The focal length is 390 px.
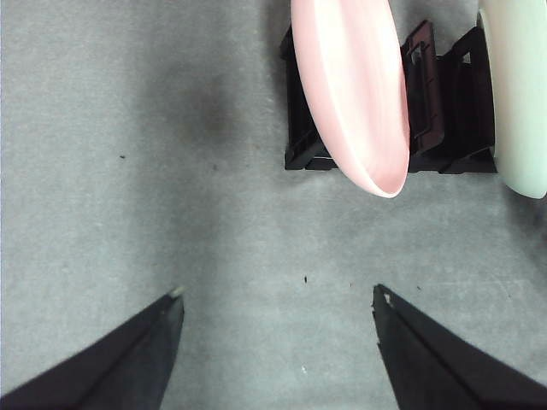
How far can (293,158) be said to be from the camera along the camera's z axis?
33.0 cm

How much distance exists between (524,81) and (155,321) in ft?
0.921

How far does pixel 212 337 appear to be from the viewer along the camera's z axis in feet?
1.015

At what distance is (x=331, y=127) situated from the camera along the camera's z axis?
0.739 ft

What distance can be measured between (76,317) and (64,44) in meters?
0.217

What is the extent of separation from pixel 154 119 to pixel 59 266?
0.137 meters

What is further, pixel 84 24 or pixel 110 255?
pixel 84 24

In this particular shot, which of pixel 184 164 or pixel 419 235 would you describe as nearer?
pixel 184 164

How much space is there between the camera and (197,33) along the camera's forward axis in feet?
1.144

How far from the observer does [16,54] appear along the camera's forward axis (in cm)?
30.6

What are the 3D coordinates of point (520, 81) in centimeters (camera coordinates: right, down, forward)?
(16.4, -8.4, 26.5)

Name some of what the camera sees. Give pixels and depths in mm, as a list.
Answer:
- green plate (517,85): 268 mm
- pink plate (355,95): 314 mm

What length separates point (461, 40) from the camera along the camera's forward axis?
1.151 ft

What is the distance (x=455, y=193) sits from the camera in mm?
392

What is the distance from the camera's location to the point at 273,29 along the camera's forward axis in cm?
37.1

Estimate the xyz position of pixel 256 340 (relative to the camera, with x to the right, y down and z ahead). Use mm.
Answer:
(-19, 111, 318)
